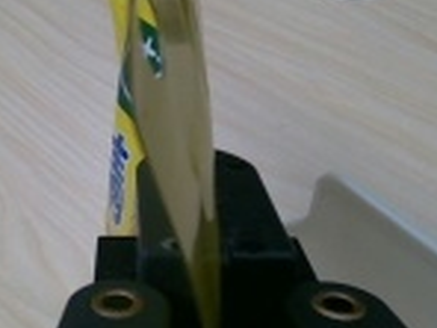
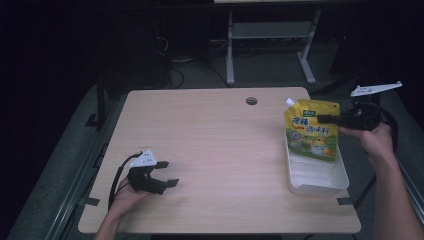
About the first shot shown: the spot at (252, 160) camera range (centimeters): 35
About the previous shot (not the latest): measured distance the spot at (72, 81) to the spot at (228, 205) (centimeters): 32
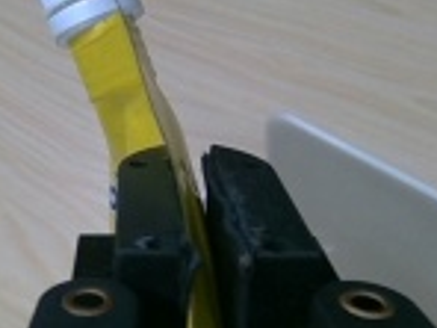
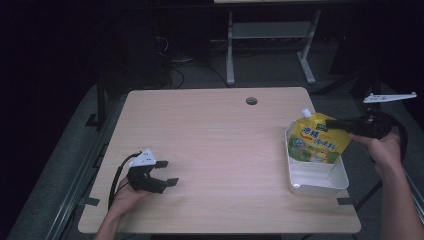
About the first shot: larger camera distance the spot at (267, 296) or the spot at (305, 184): spot at (305, 184)
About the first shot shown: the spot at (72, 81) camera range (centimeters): 39
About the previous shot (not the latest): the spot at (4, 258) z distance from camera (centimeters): 33
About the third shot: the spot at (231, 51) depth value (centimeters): 39
